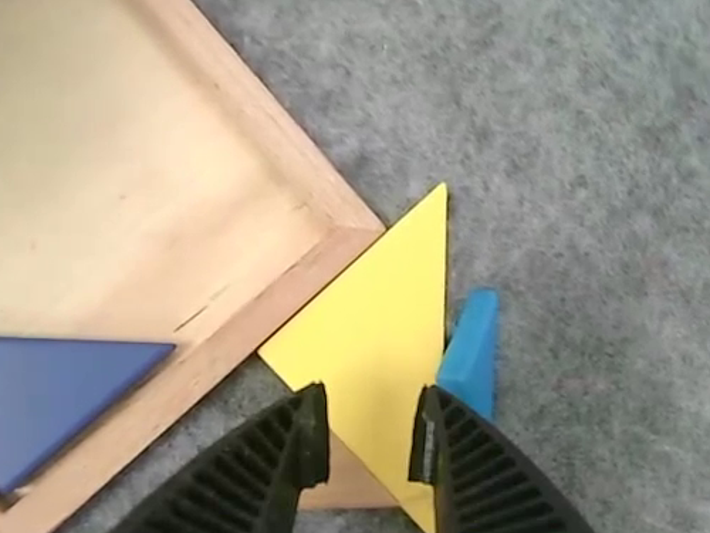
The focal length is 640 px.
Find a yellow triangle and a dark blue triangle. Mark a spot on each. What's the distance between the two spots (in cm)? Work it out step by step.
Yellow triangle: pixel (374, 320), depth ~ 17.0 cm
Dark blue triangle: pixel (27, 391), depth ~ 14.4 cm
Difference in the image plane ~ 7.9 cm
Depth difference = 17.0 - 14.4 = 2.6 cm
Straight-line distance = sqrt(difference in the image plane**2 + depth difference**2) = sqrt(7.9**2 + 2.6**2) = 8.3 cm
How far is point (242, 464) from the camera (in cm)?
10.8
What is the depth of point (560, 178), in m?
0.20
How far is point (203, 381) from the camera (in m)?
0.16
